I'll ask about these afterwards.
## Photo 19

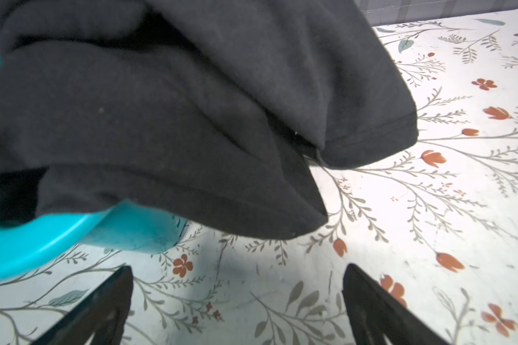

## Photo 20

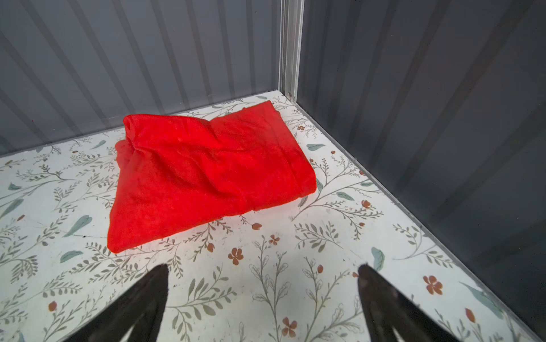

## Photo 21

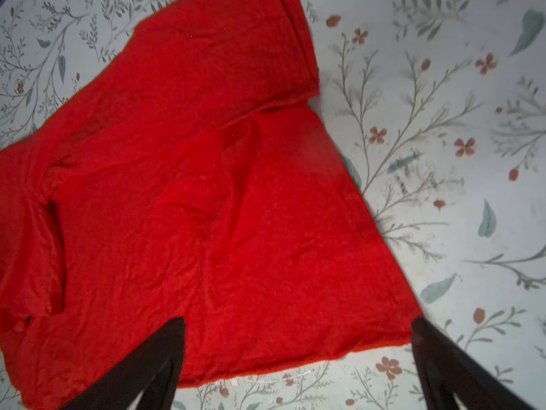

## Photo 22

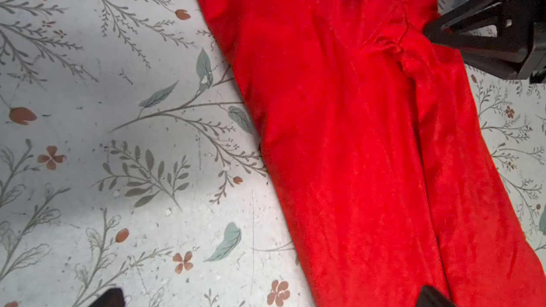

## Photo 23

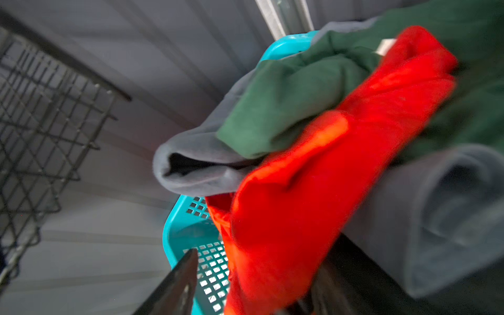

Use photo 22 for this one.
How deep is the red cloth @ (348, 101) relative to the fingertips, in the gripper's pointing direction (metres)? 0.16
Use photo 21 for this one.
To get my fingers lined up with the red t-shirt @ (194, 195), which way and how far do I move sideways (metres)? left 0.11
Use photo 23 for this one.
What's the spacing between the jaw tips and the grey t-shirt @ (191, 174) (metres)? 0.06
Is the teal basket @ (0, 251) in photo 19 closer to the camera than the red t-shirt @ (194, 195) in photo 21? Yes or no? Yes.
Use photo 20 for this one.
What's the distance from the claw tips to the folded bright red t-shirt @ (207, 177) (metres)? 0.18
